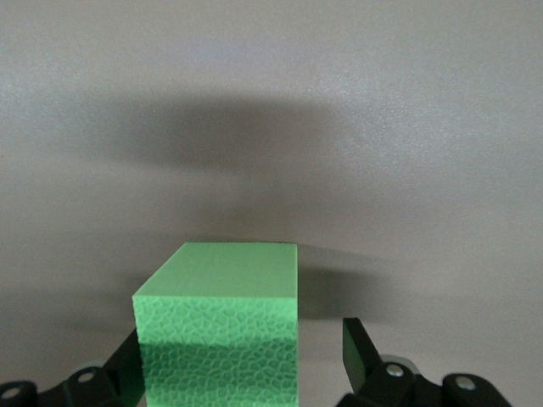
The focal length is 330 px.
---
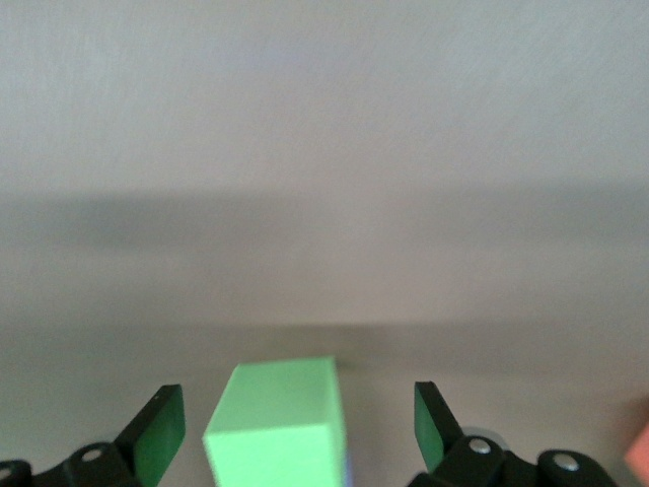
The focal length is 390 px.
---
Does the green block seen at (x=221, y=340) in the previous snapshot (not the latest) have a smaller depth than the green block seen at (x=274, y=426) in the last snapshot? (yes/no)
yes

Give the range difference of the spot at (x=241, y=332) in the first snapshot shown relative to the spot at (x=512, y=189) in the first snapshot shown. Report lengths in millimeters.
-43

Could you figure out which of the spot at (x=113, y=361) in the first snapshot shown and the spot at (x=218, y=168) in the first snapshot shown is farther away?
spot at (x=218, y=168) in the first snapshot shown

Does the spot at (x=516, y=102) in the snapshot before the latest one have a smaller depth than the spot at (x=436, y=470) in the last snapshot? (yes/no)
no

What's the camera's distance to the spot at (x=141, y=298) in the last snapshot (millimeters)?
236

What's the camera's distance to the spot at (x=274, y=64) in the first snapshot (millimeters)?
157

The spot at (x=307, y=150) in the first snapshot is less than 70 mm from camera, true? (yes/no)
no

